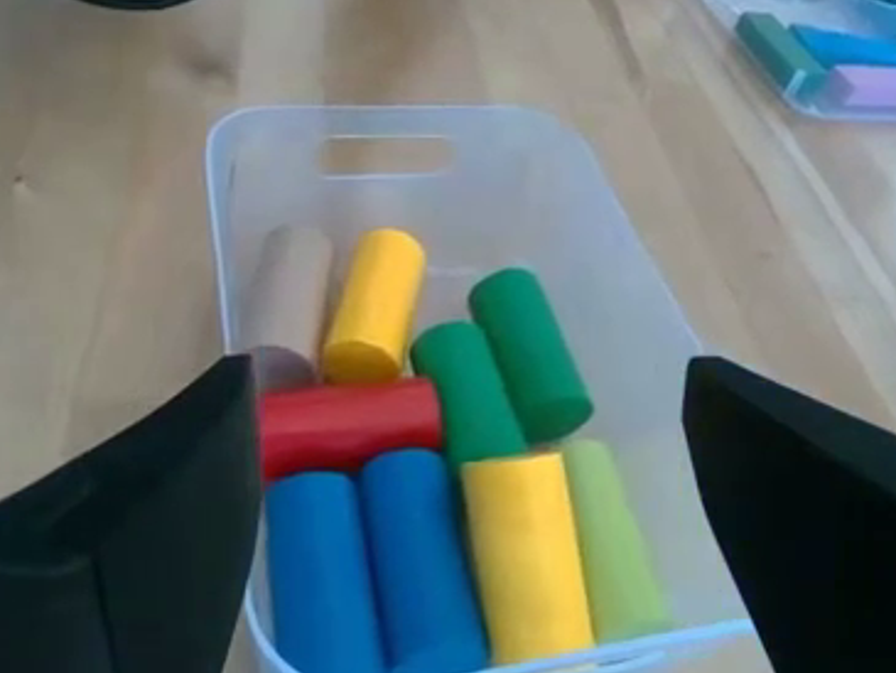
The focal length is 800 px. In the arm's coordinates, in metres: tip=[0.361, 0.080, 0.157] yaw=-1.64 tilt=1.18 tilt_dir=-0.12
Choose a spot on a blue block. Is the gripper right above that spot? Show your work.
Blue block: at (433, 627)
Where the gripper would land: below the image
Gap right in the image: about 0.014 m
Gap up in the image: about 0.025 m
Image right, in the arm's axes = (cos(yaw), sin(yaw)) = (cos(-1.64), sin(-1.64)) = (-0.069, -0.998)
Image up, in the arm's axes = (-sin(yaw), cos(yaw)) = (0.998, -0.069)
Move = gap right * image right + gap up * image up = 0.014 * (-0.069, -0.998) + 0.025 * (0.998, -0.069) = (0.024, -0.016) m
Goal = tip + move = (0.361, 0.080) + (0.024, -0.016) = (0.385, 0.064) m
Length of the move = sqrt(0.024^2 + (-0.016)^2) = 0.029 m
Lined up (within 0.02 m)? 0.029 >= 0.02, so no
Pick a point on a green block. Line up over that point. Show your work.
Green block: at (455, 362)
Where the gripper would land: below the image
Gap right in the image: about 0.024 m
Gap up in the image: about 0.115 m
Image right, in the arm's axes = (cos(yaw), sin(yaw)) = (cos(-1.64), sin(-1.64)) = (-0.069, -0.998)
Image up, in the arm's axes = (-sin(yaw), cos(yaw)) = (0.998, -0.069)
Move = gap right * image right + gap up * image up = 0.024 * (-0.069, -0.998) + 0.115 * (0.998, -0.069) = (0.113, -0.032) m
Goal = tip + move = (0.361, 0.080) + (0.113, -0.032) = (0.474, 0.048) m
Length of the move = sqrt(0.113^2 + (-0.032)^2) = 0.117 m
Lined up to begin with (within 0.02 m)? 0.117 >= 0.02, so no
